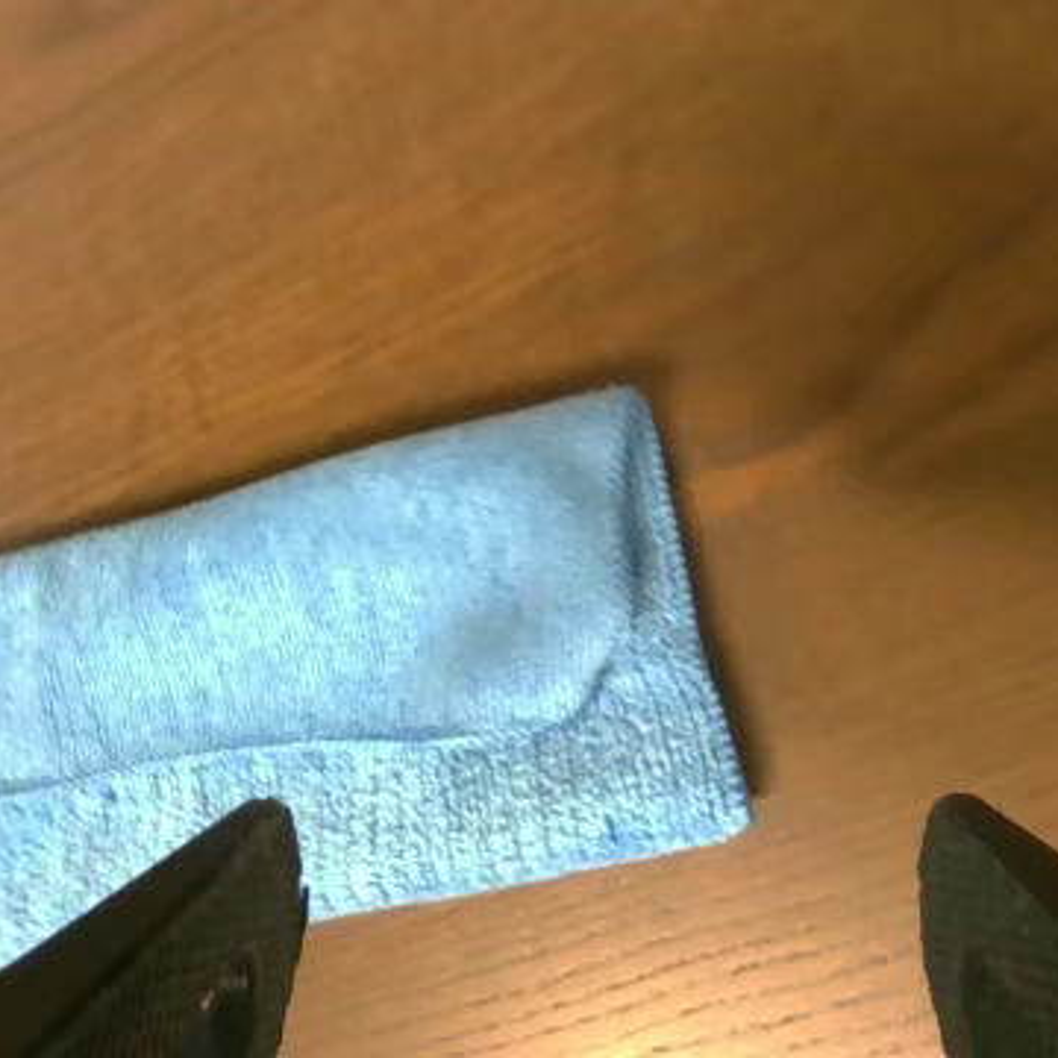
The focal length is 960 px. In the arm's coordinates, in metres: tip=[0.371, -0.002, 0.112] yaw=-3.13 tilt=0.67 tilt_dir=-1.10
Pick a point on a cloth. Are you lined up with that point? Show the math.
Cloth: at (380, 642)
Going straight down, the gripper lands at: (786, 772)
Offset right in the image ≈ -0.094 m
Offset up in the image ≈ 0.029 m
Image right, in the arm's axes = (cos(yaw), sin(yaw)) = (cos(-3.13), sin(-3.13)) = (-1.000, -0.012)
Image up, in the arm's axes = (-sin(yaw), cos(yaw)) = (0.012, -1.000)
Move = offset right · image right + offset up · image up = -0.094 · (-1.000, -0.012) + 0.029 · (0.012, -1.000) = (0.094, -0.028) m
Goal = tip + move = (0.371, -0.002) + (0.094, -0.028) = (0.465, -0.030) m
Distance to move = √(0.094² + (-0.028)²) = 0.098 m
Lined up (within 0.02 m)? 0.098 ≥ 0.02, so no
